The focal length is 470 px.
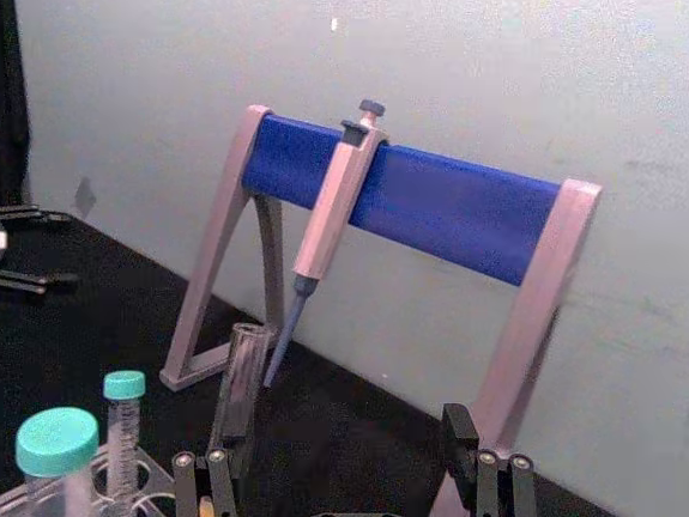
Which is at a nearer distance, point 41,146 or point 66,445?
point 66,445

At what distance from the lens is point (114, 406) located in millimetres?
256

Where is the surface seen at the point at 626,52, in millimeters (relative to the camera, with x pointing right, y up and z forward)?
(206, 152, 355)

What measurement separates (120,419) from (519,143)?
36.5 centimetres

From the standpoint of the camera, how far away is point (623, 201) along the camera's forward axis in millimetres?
372

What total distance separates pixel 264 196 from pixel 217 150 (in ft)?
0.623

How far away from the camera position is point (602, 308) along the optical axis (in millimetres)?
394

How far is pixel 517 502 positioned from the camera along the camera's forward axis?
0.402 ft

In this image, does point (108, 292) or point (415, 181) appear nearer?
point (415, 181)

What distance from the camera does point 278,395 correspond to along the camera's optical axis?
47.4 centimetres

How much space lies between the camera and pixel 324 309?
554 mm

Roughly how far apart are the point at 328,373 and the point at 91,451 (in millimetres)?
329

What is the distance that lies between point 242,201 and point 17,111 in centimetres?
70.2

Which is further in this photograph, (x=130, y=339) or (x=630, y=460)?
(x=130, y=339)

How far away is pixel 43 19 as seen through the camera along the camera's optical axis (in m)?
0.772

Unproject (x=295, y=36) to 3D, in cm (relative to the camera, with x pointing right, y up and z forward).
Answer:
(-5.3, 24.0, 51.0)

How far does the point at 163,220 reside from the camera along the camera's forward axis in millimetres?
699

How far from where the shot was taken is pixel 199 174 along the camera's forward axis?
63.7 centimetres

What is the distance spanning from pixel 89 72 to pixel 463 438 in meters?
0.816

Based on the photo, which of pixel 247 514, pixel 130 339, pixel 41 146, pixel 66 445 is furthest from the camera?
pixel 41 146

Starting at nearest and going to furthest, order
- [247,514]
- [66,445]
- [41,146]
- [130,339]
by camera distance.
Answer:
1. [66,445]
2. [247,514]
3. [130,339]
4. [41,146]

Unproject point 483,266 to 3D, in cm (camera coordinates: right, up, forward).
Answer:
(9.1, -0.5, 31.2)

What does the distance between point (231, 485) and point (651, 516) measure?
427 mm
